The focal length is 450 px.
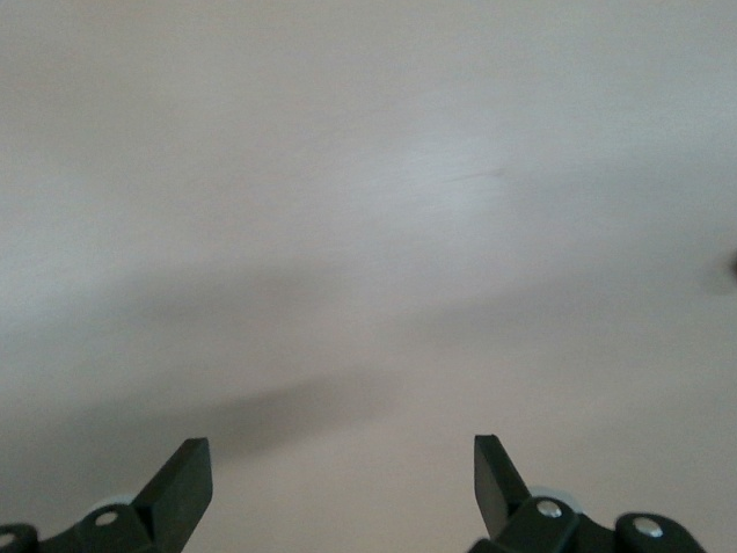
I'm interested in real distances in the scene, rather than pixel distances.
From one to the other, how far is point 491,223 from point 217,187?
185 millimetres

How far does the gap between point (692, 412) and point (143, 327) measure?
0.408 metres

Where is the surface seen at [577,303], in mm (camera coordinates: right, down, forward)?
(153, 20, 325)

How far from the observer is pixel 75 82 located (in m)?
0.273

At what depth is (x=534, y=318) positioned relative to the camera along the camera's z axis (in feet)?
1.054

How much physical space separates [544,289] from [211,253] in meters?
0.231

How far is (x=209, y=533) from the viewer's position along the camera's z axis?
0.308 meters

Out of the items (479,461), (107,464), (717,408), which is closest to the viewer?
(479,461)

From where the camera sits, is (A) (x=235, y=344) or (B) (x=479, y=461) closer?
(B) (x=479, y=461)

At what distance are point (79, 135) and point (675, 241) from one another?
0.416 meters

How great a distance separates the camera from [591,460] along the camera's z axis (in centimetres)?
33.6

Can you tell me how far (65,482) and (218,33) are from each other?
1.007 ft

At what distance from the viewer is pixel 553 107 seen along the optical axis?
31.1 centimetres

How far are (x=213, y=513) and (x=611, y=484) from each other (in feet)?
0.970

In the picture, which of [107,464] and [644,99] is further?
[644,99]

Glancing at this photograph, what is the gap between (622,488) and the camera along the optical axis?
1.120ft

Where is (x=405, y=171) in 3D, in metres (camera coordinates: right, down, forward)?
(0.024, -0.071, 0.301)

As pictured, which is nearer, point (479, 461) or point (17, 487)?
point (479, 461)

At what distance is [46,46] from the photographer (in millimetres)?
268

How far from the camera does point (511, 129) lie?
1.008 ft

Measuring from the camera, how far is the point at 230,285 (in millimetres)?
294

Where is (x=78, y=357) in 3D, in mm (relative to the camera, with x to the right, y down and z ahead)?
(-187, 52, 287)

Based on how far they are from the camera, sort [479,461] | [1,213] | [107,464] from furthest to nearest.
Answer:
[107,464], [1,213], [479,461]
